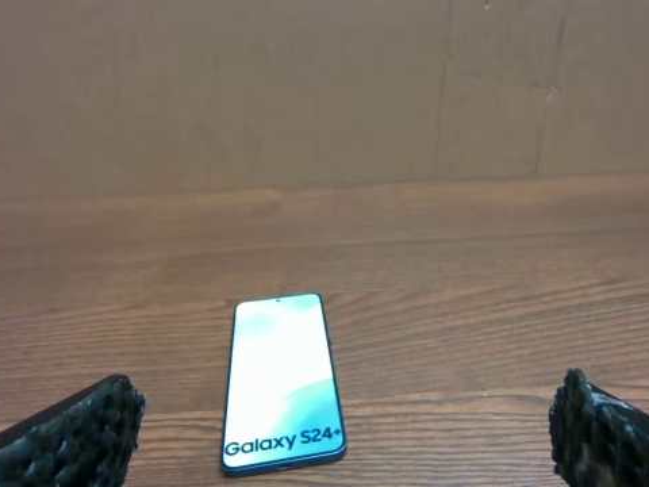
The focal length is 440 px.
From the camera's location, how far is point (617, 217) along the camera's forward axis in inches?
19.69

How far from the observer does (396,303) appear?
387mm

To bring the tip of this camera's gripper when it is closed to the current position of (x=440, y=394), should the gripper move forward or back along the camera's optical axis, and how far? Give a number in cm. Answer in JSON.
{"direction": "forward", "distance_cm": 20.4}

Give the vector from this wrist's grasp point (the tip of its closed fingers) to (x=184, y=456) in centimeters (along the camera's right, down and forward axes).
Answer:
(-9.0, 9.6, 17.7)

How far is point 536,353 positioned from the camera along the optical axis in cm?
32.4

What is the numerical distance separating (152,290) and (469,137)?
442 mm

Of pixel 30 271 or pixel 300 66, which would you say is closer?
pixel 30 271

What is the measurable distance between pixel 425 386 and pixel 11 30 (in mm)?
605

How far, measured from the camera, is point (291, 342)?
13.34 inches

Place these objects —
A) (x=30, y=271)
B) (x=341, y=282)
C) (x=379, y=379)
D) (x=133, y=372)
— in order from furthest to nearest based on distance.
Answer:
1. (x=30, y=271)
2. (x=341, y=282)
3. (x=133, y=372)
4. (x=379, y=379)

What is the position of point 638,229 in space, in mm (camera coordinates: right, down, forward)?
(356, -16, 472)

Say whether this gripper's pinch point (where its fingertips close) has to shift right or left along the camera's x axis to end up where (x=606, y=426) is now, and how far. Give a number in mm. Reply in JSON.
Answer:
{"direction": "right", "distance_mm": 46}

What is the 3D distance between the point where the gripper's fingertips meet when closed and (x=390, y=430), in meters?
0.204

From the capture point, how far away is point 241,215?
556 millimetres

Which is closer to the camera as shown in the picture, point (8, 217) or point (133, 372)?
point (133, 372)

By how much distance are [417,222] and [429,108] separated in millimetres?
168

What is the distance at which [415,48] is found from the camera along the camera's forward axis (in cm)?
54.0

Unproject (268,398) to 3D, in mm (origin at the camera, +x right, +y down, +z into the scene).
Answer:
(-37, 103, 294)

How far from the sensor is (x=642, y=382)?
0.293 metres

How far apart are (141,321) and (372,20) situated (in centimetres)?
42.2

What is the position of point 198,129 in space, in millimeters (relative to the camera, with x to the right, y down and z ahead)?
(-165, -151, 590)

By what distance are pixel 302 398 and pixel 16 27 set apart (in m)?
0.550

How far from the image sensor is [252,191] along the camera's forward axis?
618 millimetres

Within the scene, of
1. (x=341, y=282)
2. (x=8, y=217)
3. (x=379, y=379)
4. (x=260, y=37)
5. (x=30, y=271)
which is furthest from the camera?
(x=8, y=217)

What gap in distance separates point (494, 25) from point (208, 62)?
35.4cm

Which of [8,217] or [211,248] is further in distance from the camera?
[8,217]

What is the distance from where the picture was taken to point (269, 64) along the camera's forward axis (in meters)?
0.550
